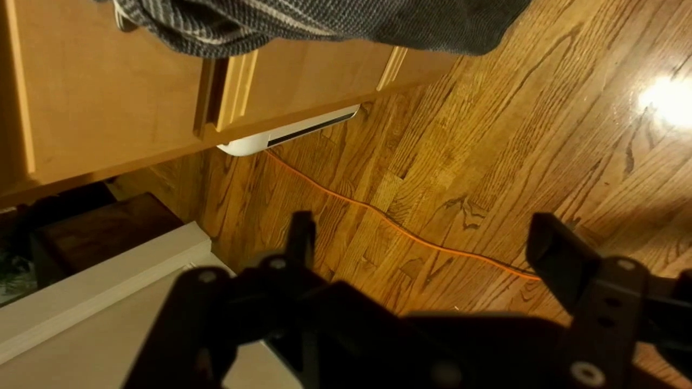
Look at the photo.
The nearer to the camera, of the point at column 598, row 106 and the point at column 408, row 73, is the point at column 408, row 73.
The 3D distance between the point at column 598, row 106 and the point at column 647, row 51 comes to 12 centimetres.
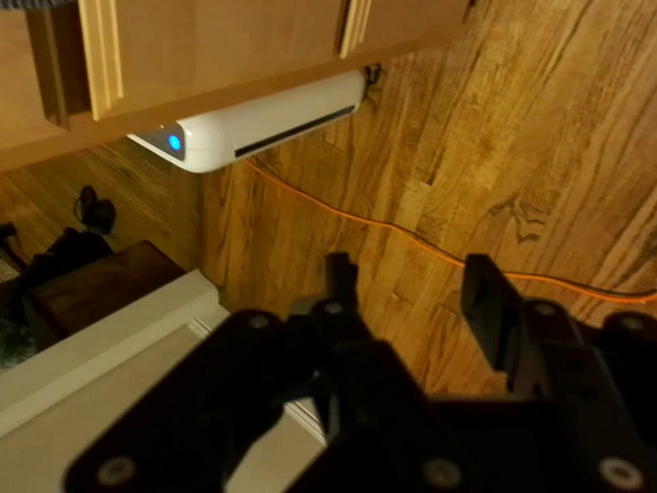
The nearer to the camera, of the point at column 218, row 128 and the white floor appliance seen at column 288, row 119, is the point at column 218, row 128.
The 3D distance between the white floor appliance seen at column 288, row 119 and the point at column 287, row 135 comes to 3 centimetres.
